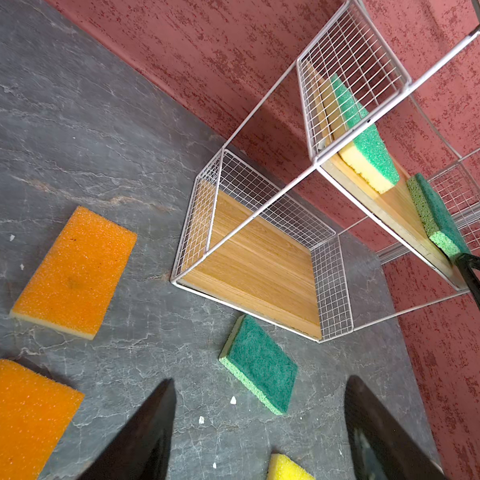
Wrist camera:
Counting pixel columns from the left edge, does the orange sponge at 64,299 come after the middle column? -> no
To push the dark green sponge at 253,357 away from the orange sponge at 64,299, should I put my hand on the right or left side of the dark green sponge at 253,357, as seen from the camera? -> left
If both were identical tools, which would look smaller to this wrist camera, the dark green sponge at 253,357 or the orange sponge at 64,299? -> the dark green sponge
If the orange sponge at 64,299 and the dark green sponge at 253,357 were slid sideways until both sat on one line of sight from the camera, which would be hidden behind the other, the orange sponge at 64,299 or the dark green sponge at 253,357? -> the dark green sponge
